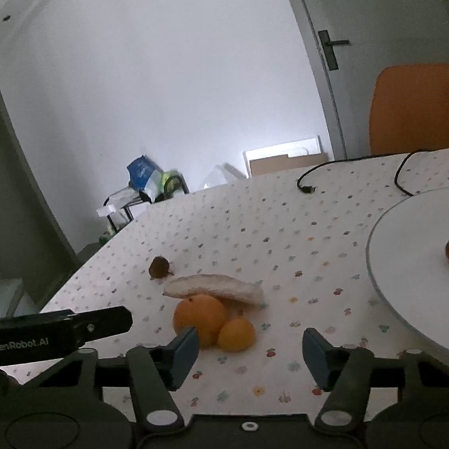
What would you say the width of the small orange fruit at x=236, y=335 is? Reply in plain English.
A gripper closing on the small orange fruit at x=236, y=335 needs an opening of about 29 mm.
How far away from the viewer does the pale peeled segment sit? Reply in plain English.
The pale peeled segment lies at roughly 233 mm from the camera.
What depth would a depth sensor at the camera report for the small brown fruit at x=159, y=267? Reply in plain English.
The distance between the lens and the small brown fruit at x=159, y=267 is 324 mm.
